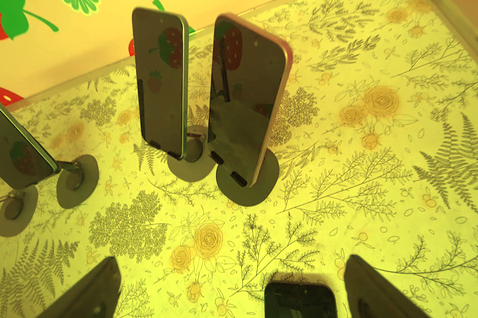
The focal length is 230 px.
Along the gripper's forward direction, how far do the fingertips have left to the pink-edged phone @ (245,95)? In the gripper's forward direction, the gap from the tips to the pink-edged phone @ (245,95) measures 12.0 centimetres.
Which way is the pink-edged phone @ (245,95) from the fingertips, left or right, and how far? The TCP must translate sideways to align with the pink-edged phone @ (245,95), by 1.3 centimetres right.
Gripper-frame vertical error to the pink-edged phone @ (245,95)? The gripper's vertical error to the pink-edged phone @ (245,95), expressed in its own frame, is 3.2 centimetres up.
